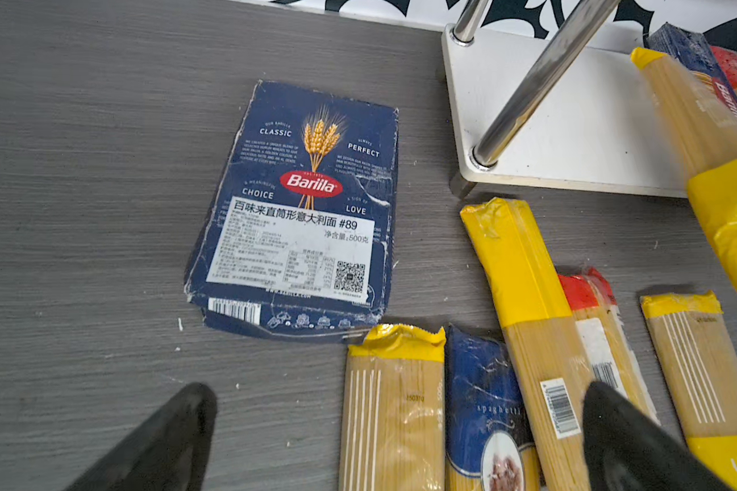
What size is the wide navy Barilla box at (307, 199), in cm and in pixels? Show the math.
Actual span ≈ 20.6 cm
Edge pixels: (276, 337), (331, 94)
Span in the image = sqrt((331 - 276)^2 + (337 - 94)^2) = 249 px
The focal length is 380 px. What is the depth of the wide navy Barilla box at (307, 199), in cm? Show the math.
Depth = focal length * actual span / span in the image = 380 * 20.6 / 249 = 31.4 cm
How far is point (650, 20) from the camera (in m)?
0.633
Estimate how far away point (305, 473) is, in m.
0.292
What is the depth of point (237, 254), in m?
0.283
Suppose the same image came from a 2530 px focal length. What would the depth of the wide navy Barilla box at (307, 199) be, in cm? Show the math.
Depth = focal length * actual span / span in the image = 2530 * 20.6 / 249 = 209.3 cm
